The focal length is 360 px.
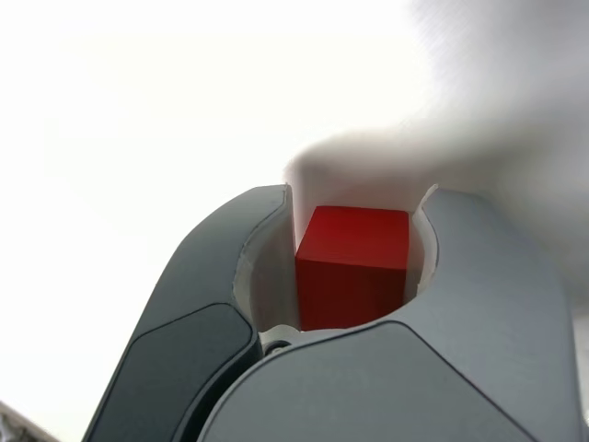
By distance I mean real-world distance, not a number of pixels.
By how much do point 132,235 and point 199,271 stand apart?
14.2cm

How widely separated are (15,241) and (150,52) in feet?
0.609

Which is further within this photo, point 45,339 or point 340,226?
point 45,339

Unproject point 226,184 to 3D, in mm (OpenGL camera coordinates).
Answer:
(-30, 17, -169)

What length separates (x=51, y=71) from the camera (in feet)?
0.522

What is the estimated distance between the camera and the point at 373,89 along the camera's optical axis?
0.128 m

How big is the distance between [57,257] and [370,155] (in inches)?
8.61

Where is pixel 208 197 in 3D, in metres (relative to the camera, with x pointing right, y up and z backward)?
(-0.041, 0.012, -0.176)

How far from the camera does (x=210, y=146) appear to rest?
16.0cm

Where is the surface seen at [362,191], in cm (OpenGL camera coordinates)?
(2.9, 1.2, -15.0)

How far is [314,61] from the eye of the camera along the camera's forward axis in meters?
0.127

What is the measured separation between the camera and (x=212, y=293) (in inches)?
3.05

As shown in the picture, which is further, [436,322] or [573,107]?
[573,107]

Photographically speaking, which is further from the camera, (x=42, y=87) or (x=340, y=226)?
(x=42, y=87)

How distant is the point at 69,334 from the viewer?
0.977 feet

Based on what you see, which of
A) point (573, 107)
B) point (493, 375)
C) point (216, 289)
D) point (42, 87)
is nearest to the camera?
point (493, 375)

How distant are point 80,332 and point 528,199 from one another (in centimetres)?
32.0

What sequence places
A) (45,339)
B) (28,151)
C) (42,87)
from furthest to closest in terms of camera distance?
(45,339) → (28,151) → (42,87)

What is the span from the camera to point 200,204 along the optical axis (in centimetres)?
18.0

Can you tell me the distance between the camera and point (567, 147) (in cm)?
12.1

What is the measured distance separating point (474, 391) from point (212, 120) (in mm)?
135

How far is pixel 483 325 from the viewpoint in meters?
0.060

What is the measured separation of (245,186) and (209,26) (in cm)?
6.7
